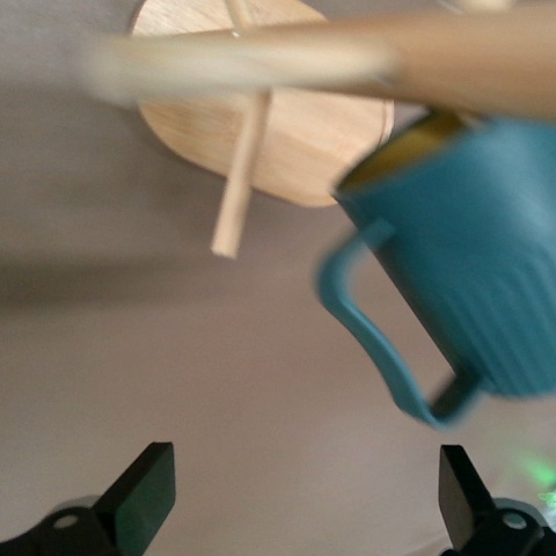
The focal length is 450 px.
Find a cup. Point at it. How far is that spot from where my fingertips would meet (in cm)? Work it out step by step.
Where the fingertips would meet: pixel (309, 452), depth ≈ 16.4 cm
Cup: pixel (484, 220), depth ≈ 13.5 cm
Ahead = object depth − fingertip depth = 13.5 − 16.4 = -2.9 cm
Right of the fingertips ≈ 5.5 cm
Down from the fingertips ≈ -8.1 cm
Distance = √(ahead² + right² + down²) = √((-2.9)² + 5.5² + (-8.1)²) = 10.2 cm
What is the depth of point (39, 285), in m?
0.30
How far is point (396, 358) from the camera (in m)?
0.16
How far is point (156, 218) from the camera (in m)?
0.32
